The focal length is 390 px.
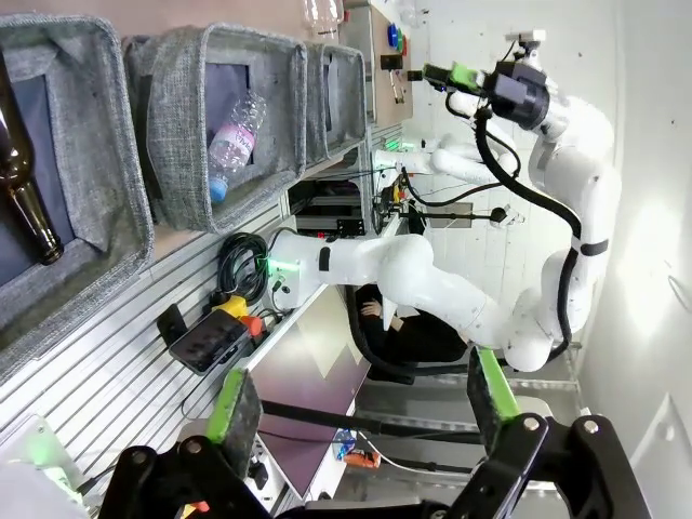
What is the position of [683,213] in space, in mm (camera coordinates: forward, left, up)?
(1805, -2143, 330)

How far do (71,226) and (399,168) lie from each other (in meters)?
1.79

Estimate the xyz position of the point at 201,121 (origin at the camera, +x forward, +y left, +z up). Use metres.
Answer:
(0.325, 0.134, 0.132)

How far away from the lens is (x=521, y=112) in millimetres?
493

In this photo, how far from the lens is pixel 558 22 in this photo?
96.47 inches

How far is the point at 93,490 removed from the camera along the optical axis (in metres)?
0.41

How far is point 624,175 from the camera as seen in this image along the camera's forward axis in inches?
105.95

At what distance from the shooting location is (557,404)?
313.4 centimetres

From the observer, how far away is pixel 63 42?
22.5cm

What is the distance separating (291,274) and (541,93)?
671 millimetres

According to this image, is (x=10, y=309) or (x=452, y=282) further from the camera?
(x=452, y=282)

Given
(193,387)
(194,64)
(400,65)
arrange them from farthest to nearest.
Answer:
(400,65) > (193,387) > (194,64)

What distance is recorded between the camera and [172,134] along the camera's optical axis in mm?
331

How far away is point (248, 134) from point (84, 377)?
42.8 cm

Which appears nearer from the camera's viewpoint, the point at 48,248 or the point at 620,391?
the point at 48,248

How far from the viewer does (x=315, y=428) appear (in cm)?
97.1

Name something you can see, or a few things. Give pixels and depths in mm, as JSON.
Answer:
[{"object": "brown bottle", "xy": [24, 205], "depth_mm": 222}, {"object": "plastic bottle", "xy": [233, 135], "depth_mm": 527}]

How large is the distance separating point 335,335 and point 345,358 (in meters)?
0.08
